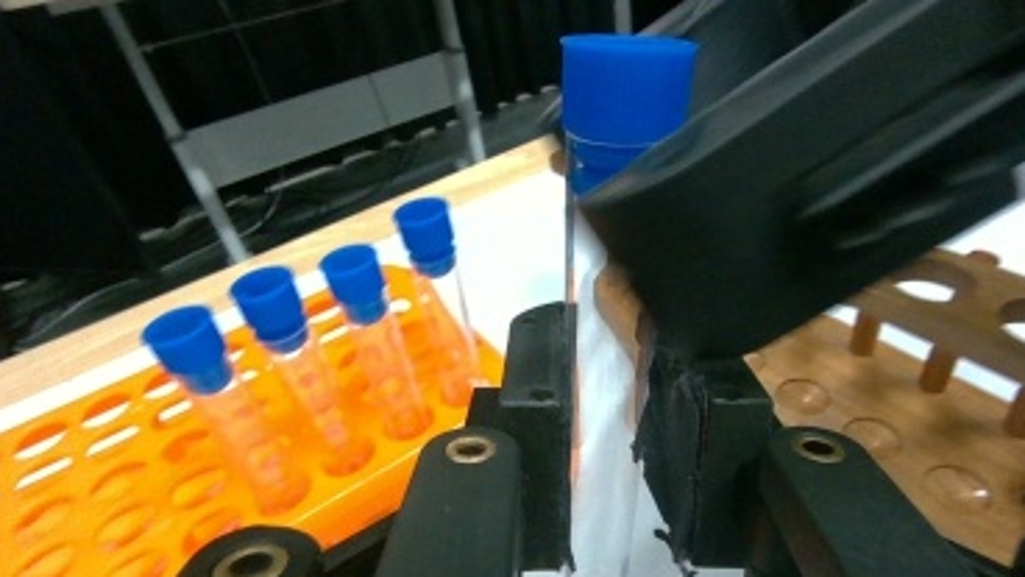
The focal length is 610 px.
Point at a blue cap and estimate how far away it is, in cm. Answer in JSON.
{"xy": [185, 338], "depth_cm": 14.5}
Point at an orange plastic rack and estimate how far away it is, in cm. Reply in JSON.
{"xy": [101, 491], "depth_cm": 20.4}
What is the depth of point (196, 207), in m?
1.99
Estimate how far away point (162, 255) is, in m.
1.84
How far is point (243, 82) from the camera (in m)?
1.73
